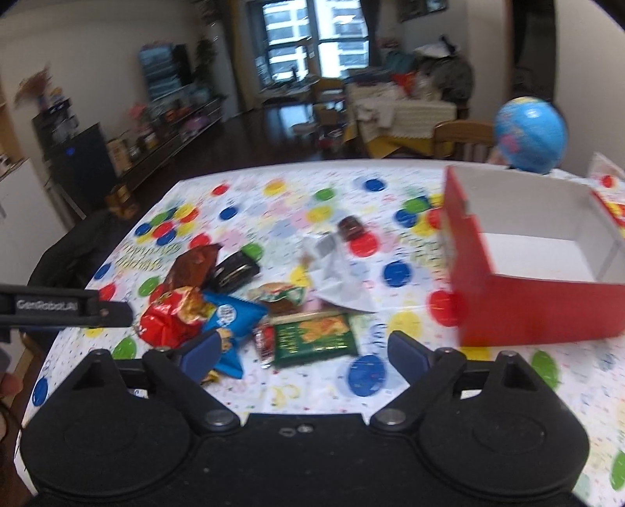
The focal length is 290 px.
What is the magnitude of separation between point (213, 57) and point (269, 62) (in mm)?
1023

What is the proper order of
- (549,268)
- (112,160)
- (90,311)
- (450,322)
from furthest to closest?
1. (112,160)
2. (549,268)
3. (450,322)
4. (90,311)

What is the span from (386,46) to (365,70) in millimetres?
611

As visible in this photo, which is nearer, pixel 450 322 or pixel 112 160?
pixel 450 322

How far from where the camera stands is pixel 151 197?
236.3cm

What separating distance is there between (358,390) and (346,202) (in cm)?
33.3

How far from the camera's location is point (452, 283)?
31.7 centimetres

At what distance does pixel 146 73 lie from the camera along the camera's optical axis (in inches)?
98.75

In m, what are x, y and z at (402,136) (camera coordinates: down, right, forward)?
(-0.908, 0.663, 1.827)

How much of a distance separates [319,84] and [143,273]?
4411 mm

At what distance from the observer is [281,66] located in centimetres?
405.9

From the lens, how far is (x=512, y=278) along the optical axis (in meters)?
0.192

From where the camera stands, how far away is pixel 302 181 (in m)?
0.573

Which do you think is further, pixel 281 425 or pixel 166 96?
pixel 166 96

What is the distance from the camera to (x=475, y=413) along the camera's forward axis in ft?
0.169

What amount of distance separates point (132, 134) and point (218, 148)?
1.037 metres

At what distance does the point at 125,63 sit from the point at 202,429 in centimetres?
366.3

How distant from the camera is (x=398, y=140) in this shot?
1867 mm

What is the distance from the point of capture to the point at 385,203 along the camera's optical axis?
0.480 metres

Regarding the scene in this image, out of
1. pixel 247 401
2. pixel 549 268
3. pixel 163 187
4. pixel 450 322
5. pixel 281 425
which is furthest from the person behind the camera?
pixel 163 187

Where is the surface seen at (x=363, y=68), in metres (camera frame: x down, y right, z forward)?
(-3.079, 0.876, 3.726)

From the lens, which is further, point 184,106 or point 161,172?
point 184,106

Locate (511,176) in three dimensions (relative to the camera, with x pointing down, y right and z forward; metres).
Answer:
(-0.127, 0.288, 0.325)
